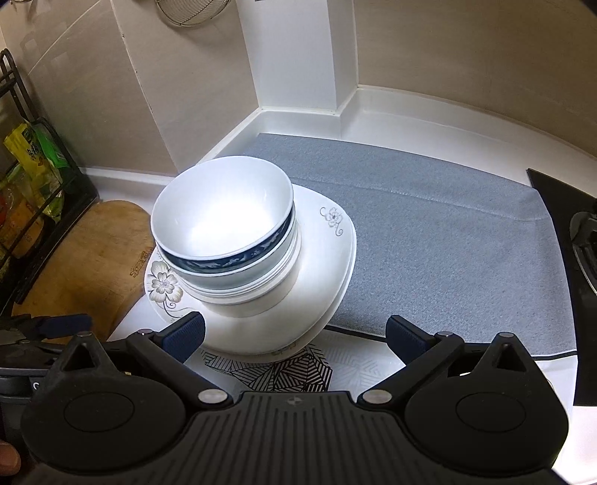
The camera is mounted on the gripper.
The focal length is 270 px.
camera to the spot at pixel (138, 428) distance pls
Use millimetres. 41
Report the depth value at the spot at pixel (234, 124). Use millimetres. 432
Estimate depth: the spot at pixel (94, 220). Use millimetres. 420
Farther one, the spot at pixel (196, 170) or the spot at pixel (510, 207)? spot at pixel (510, 207)
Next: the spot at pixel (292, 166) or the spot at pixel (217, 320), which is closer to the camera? spot at pixel (217, 320)
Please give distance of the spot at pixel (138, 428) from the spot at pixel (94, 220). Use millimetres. 512
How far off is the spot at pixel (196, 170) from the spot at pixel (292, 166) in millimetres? 196
